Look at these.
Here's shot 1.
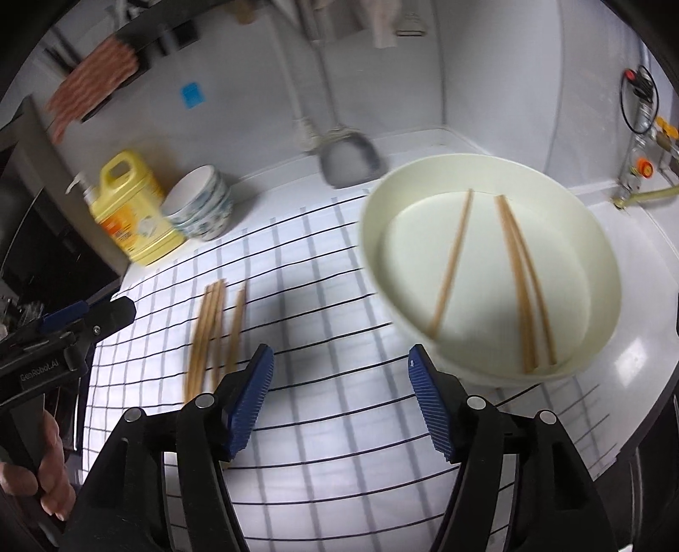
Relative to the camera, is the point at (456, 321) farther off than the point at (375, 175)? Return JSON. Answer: {"result": false}
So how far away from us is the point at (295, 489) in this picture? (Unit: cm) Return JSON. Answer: {"result_cm": 18.1}
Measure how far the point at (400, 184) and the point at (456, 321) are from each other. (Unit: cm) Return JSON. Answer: {"result_cm": 17.2}
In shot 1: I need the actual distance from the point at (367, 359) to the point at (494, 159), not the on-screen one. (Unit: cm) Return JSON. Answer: {"result_cm": 29.7}
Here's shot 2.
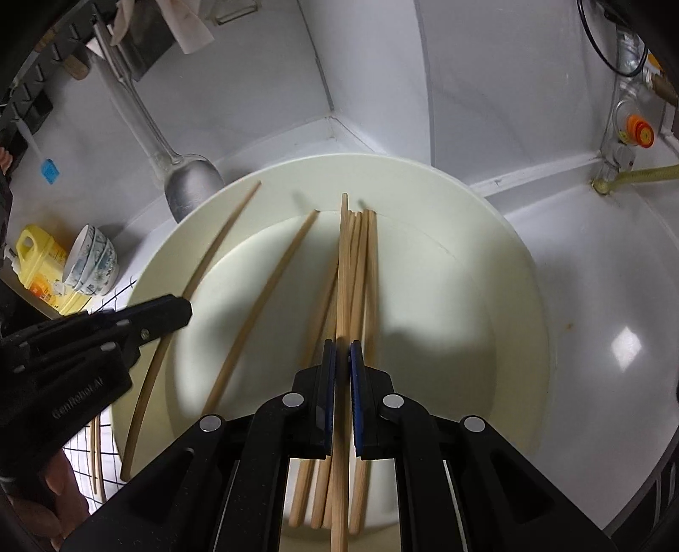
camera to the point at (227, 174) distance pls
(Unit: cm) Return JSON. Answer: {"result_cm": 35.7}
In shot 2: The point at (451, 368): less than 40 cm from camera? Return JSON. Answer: {"result": true}
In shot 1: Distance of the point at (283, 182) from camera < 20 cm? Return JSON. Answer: {"result": false}
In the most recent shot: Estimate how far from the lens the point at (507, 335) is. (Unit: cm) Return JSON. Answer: {"result_cm": 12.5}
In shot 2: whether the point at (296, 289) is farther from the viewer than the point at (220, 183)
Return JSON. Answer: {"result": false}
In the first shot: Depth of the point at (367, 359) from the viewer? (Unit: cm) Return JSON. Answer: {"result_cm": 24.3}
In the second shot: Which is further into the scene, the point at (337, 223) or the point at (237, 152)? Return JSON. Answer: {"result": "point at (237, 152)"}
